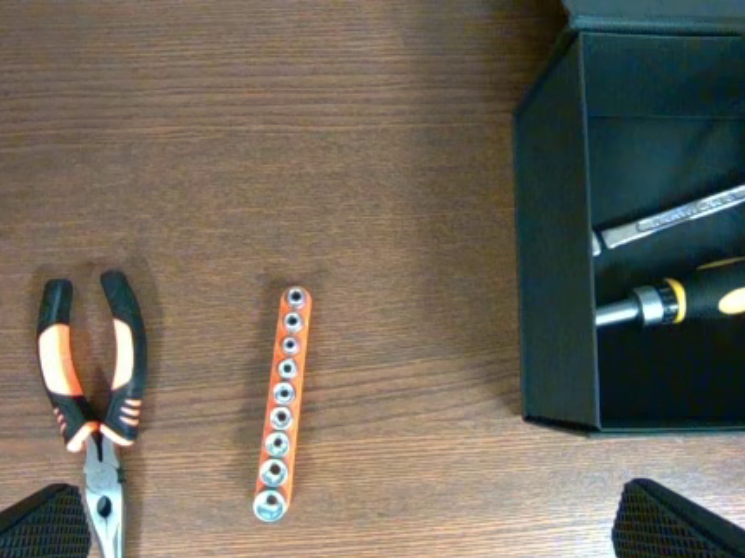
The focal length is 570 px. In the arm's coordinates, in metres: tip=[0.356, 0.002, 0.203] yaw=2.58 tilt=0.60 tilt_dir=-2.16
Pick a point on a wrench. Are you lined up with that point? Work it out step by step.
Wrench: at (704, 207)
Spot straight below the gripper: (344, 431)
Offset right in the image ~ 0.205 m
Offset up in the image ~ 0.127 m
Image right, in the arm's axes = (cos(yaw), sin(yaw)) = (cos(2.58), sin(2.58)) = (-0.846, 0.533)
Image up, in the arm's axes = (-sin(yaw), cos(yaw)) = (-0.533, -0.846)
Move = offset right * image right + offset up * image up = 0.205 * (-0.846, 0.533) + 0.127 * (-0.533, -0.846) = (-0.241, 0.002) m
Goal = tip + move = (0.356, 0.002) + (-0.241, 0.002) = (0.115, 0.004) m
Length of the move = sqrt((-0.241)**2 + 0.002**2) = 0.241 m
Lined up (within 0.02 m)? 0.241 >= 0.02, so no
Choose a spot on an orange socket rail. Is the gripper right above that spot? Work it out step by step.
Orange socket rail: at (283, 404)
Spot straight below the gripper: (344, 431)
Offset right in the image ~ -0.032 m
Offset up in the image ~ 0.014 m
Image right, in the arm's axes = (cos(yaw), sin(yaw)) = (cos(2.58), sin(2.58)) = (-0.846, 0.533)
Image up, in the arm's axes = (-sin(yaw), cos(yaw)) = (-0.533, -0.846)
Move = offset right * image right + offset up * image up = -0.032 * (-0.846, 0.533) + 0.014 * (-0.533, -0.846) = (0.020, -0.029) m
Goal = tip + move = (0.356, 0.002) + (0.020, -0.029) = (0.376, -0.027) m
Length of the move = sqrt(0.020**2 + (-0.029)**2) = 0.035 m
Lined up (within 0.02 m)? 0.035 >= 0.02, so no
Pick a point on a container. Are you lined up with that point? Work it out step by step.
Container: at (555, 260)
Spot straight below the gripper: (344, 431)
Offset right in the image ~ 0.101 m
Offset up in the image ~ 0.085 m
Image right, in the arm's axes = (cos(yaw), sin(yaw)) = (cos(2.58), sin(2.58)) = (-0.846, 0.533)
Image up, in the arm's axes = (-sin(yaw), cos(yaw)) = (-0.533, -0.846)
Move = offset right * image right + offset up * image up = 0.101 * (-0.846, 0.533) + 0.085 * (-0.533, -0.846) = (-0.131, -0.018) m
Goal = tip + move = (0.356, 0.002) + (-0.131, -0.018) = (0.225, -0.016) m
Length of the move = sqrt((-0.131)**2 + (-0.018)**2) = 0.132 m
Lined up (within 0.02 m)? 0.132 >= 0.02, so no
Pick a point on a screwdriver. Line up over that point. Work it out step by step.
Screwdriver: at (700, 295)
Spot straight below the gripper: (344, 431)
Offset right in the image ~ 0.186 m
Offset up in the image ~ 0.072 m
Image right, in the arm's axes = (cos(yaw), sin(yaw)) = (cos(2.58), sin(2.58)) = (-0.846, 0.533)
Image up, in the arm's axes = (-sin(yaw), cos(yaw)) = (-0.533, -0.846)
Move = offset right * image right + offset up * image up = 0.186 * (-0.846, 0.533) + 0.072 * (-0.533, -0.846) = (-0.196, 0.038) m
Goal = tip + move = (0.356, 0.002) + (-0.196, 0.038) = (0.160, 0.040) m
Length of the move = sqrt((-0.196)**2 + 0.038**2) = 0.200 m
Lined up before moving (within 0.02 m)? 0.200 >= 0.02, so no
